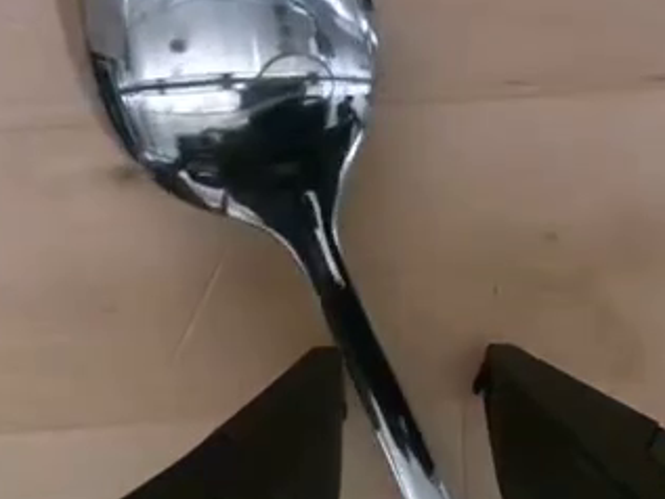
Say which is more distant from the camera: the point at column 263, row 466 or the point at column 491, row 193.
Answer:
the point at column 491, row 193
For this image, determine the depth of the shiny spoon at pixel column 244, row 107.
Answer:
8.3 cm
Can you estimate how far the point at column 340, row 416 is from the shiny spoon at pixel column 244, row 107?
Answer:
4.3 cm
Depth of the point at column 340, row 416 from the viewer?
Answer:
9.3 cm
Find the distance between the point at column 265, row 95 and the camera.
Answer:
8.3 cm
